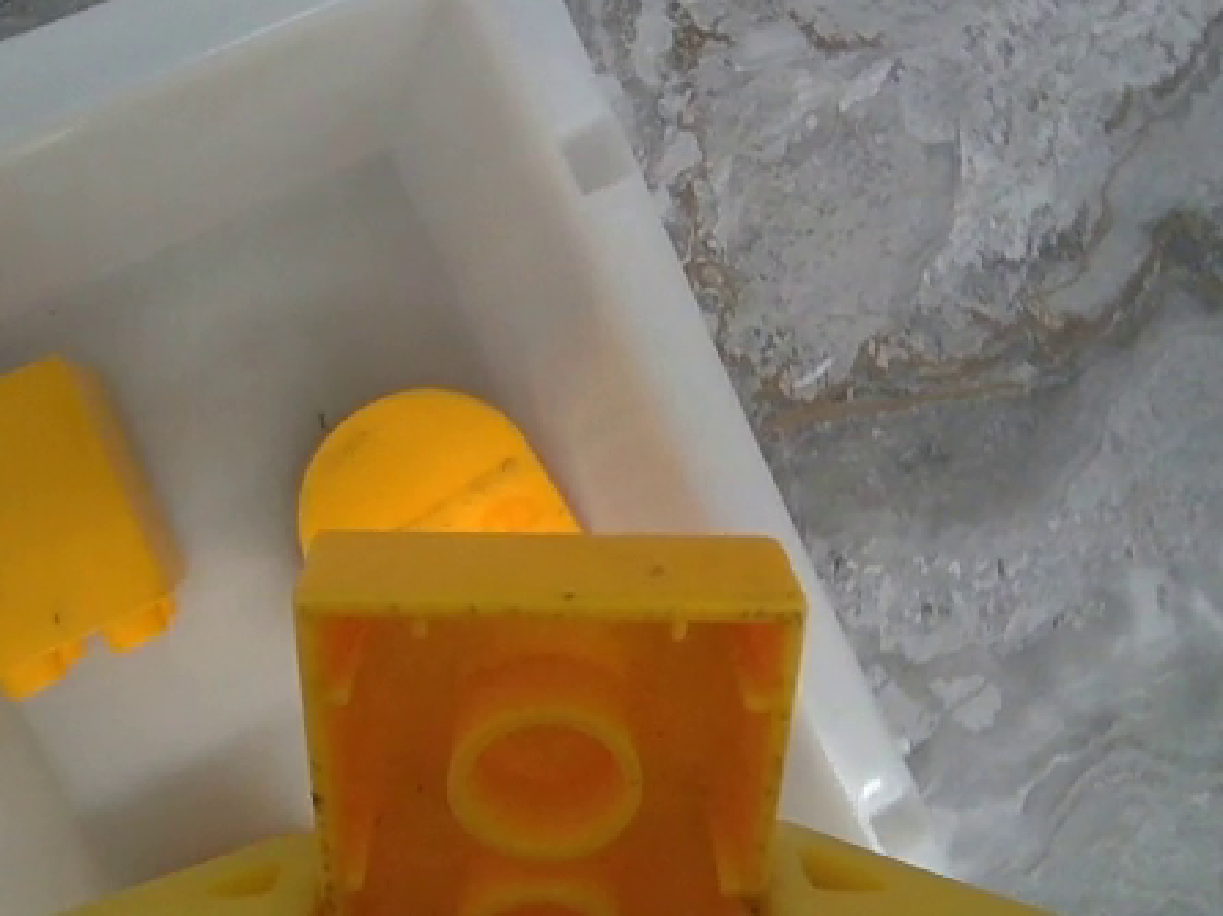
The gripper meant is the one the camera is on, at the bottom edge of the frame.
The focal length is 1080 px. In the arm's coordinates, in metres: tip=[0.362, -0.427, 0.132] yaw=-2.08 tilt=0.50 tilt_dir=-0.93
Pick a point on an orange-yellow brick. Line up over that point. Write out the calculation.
Orange-yellow brick: pixel (549, 758)
Going straight down, the gripper lands at: (532, 889)
Offset right in the image ≈ -0.003 m
Offset up in the image ≈ 0.016 m
Image right, in the arm's axes = (cos(yaw), sin(yaw)) = (cos(-2.08), sin(-2.08)) = (-0.487, -0.873)
Image up, in the arm's axes = (-sin(yaw), cos(yaw)) = (0.873, -0.487)
Move = offset right × image right + offset up × image up = -0.003 × (-0.487, -0.873) + 0.016 × (0.873, -0.487) = (0.015, -0.005) m
New position = tip + move = (0.362, -0.427) + (0.015, -0.005) = (0.377, -0.432) m
Length of the move = √(0.015² + (-0.005)²) = 0.016 m
Lined up already (within 0.02 m)? 0.016 < 0.02, so yes
